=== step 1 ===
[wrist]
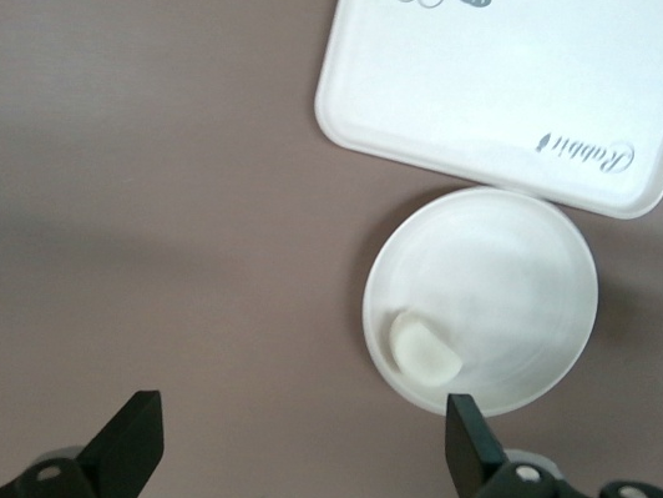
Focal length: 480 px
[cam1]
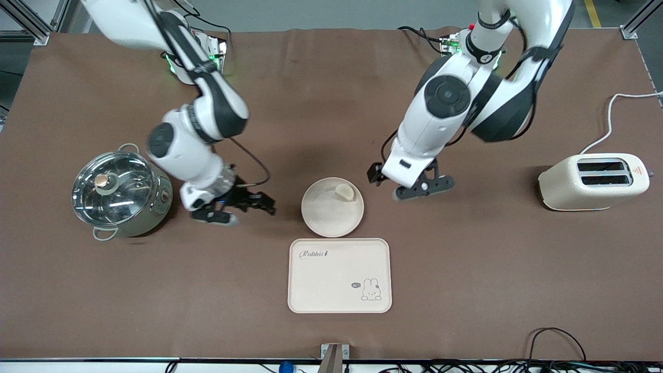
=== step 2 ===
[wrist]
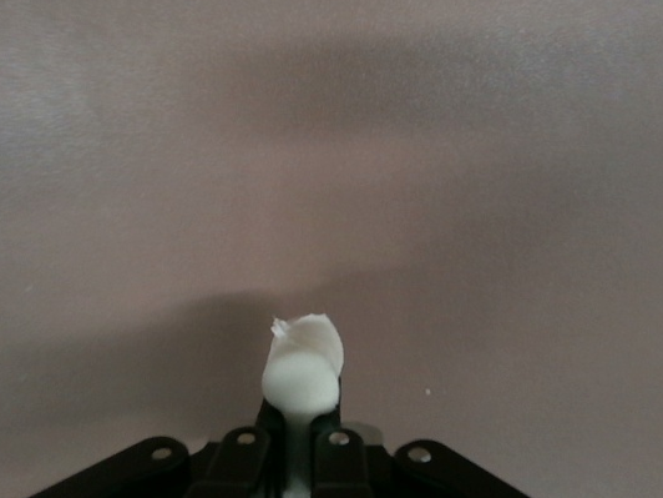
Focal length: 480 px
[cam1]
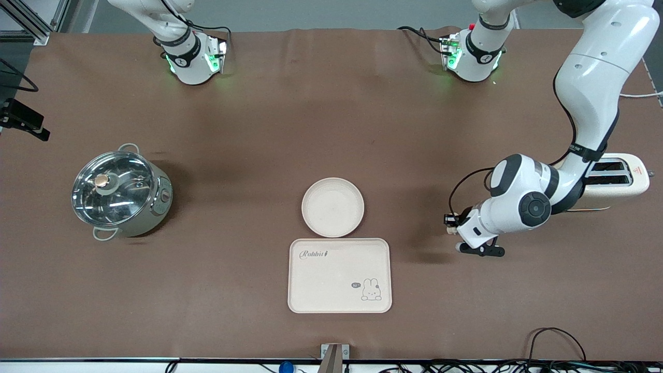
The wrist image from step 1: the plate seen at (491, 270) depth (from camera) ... 422 mm.
